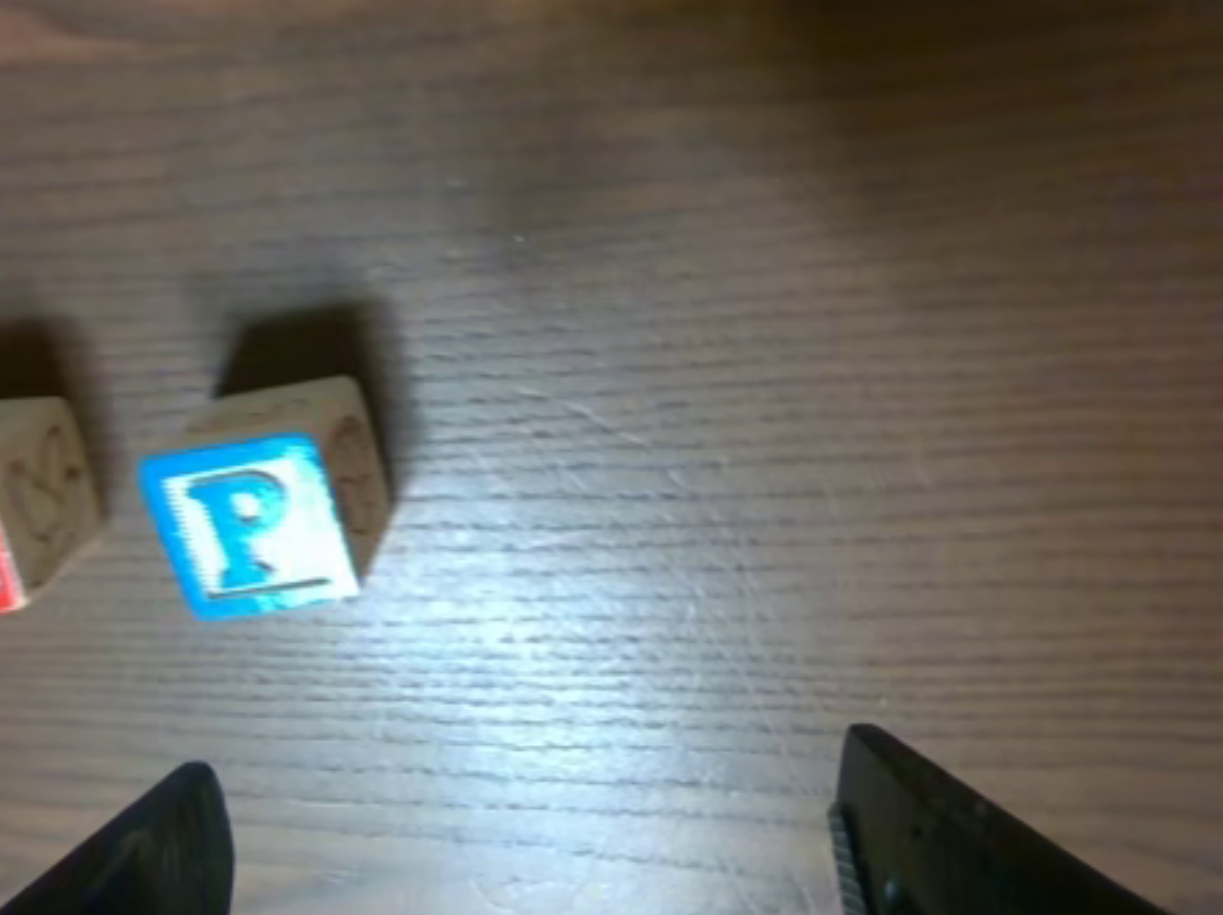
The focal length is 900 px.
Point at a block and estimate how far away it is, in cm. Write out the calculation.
Pixel: (264, 489)
Endpoints: (157, 523), (385, 477)
Size in the image = sqrt((385 - 157)^2 + (523 - 477)^2) = 233 px
True size ≈ 4.0 cm
Distance from the camera = focal length * true size / size in the image = 900 * 4.0 / 233 = 15.5 cm
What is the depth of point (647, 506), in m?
0.169
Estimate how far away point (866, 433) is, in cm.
15.9
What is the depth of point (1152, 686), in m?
0.174
